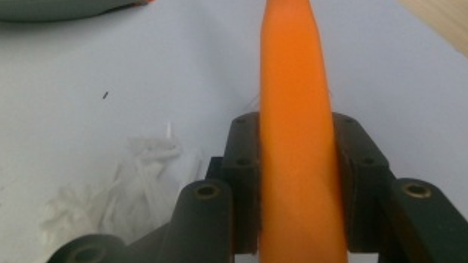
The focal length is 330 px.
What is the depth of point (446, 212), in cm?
6.2
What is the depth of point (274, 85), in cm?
9.6
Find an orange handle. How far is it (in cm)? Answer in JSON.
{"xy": [302, 242], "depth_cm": 7.6}
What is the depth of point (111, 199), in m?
0.16
